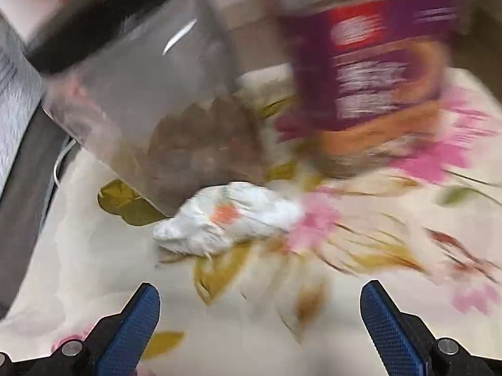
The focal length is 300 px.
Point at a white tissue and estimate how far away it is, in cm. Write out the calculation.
Position in the image: (219, 217)
Edges: (217, 186), (234, 244)
Apparent size = √((234 − 217)² + (244 − 186)²) = 60 px
True size ≈ 3.5 cm
Depth = focal length × true size / apparent size = 300 × 3.5 / 60 = 17.5 cm
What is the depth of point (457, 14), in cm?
9.9
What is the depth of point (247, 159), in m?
0.190
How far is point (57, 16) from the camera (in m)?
0.092
